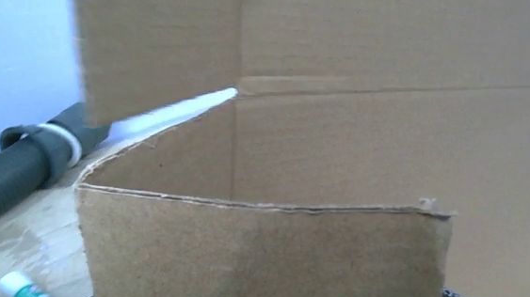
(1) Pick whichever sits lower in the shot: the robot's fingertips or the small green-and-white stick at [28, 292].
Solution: In the shot, the small green-and-white stick at [28, 292] appears lower than the robot's fingertips.
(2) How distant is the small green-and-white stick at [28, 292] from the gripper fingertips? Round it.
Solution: That's about 28 centimeters.
